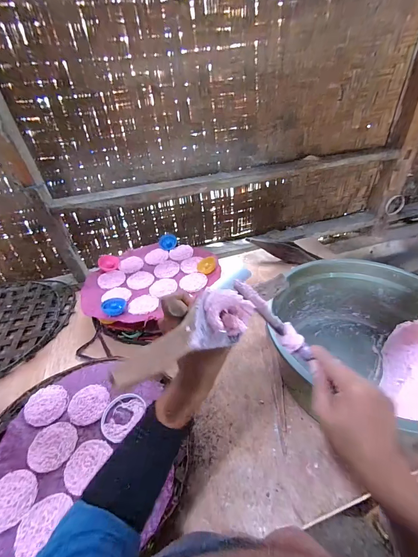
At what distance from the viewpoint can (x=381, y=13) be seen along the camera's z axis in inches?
30.03

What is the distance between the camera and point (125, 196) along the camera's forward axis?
2.796 feet

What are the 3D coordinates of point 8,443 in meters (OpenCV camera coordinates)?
(-0.370, 0.305, 0.500)

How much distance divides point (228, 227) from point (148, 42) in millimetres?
619

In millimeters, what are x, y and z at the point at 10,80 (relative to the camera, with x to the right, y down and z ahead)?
(-522, -521, 698)

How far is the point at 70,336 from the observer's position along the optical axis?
2.426ft

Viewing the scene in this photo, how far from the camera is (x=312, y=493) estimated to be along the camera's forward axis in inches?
17.44

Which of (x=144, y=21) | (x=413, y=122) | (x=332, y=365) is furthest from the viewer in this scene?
(x=413, y=122)

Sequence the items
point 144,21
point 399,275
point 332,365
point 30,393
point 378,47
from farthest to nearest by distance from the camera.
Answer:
point 378,47 → point 144,21 → point 399,275 → point 30,393 → point 332,365

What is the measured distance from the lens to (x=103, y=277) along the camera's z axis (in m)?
0.805

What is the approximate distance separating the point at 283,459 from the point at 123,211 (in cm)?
86.2

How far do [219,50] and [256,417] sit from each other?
0.990 metres

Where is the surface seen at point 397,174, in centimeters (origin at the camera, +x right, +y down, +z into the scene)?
(75.9, -41.8, 104.7)

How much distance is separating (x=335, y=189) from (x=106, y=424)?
3.850ft

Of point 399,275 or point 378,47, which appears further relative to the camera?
point 378,47

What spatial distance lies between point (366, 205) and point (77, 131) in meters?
1.180

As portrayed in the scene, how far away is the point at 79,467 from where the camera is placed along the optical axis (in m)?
0.466

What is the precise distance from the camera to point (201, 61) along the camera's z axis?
78.7 centimetres

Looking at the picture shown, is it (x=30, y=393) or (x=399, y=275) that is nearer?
(x=30, y=393)

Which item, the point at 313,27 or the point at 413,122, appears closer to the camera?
the point at 313,27

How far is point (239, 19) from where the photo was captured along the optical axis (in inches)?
29.02

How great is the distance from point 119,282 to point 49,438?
0.413 meters

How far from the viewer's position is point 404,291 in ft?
2.091
